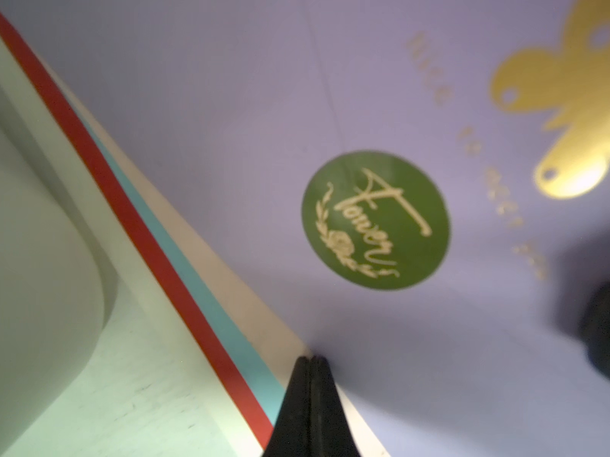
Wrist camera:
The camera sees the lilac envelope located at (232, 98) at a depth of 7.4 cm.
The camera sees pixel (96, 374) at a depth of 10.7 cm.
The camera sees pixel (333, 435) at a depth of 6.1 cm.
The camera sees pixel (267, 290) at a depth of 9.3 cm.
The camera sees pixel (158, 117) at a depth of 8.1 cm.
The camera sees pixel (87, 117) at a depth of 8.4 cm.
